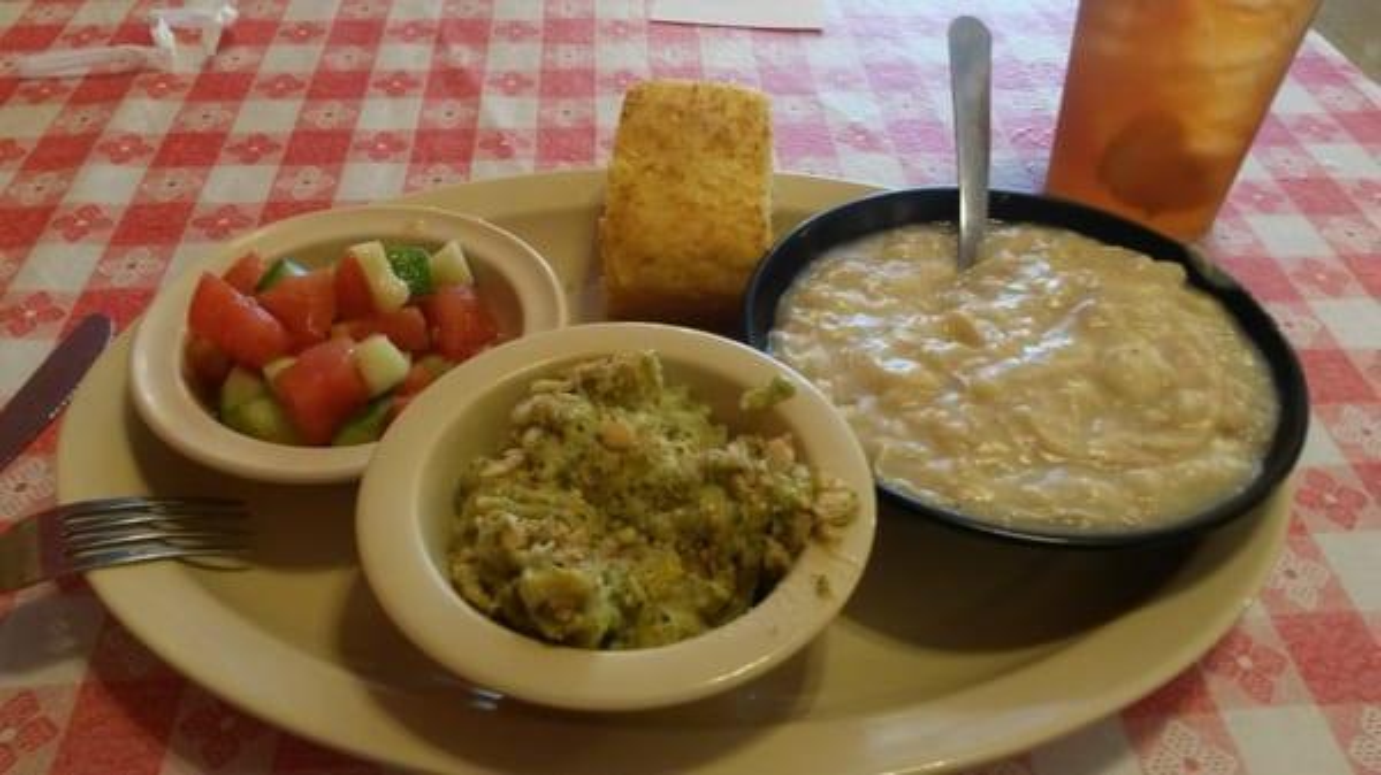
Operator: Give the depth of the metal spoon relative to the camera.
Robot: Approx. 49.3 cm
Operator: Report the depth value at the white ceramic bowl rim at [601, 668].
Robot: Approx. 33.0 cm
Operator: Would you say the white bowl of salad at [617, 516] or the black bowl at [1099, 231] is farther from the camera?
Robot: The black bowl
Operator: Where along the depth axis is the cornbread square, counting from the camera?
Robot: Approx. 44.9 cm
Operator: Identify whichever of the spot at pixel [56, 81] and the spot at pixel [525, 580] lies farther from the camera.
Robot: The spot at pixel [56, 81]
Operator: Depth estimate for the spot at pixel [599, 385], please.
Robot: Approx. 37.9 cm
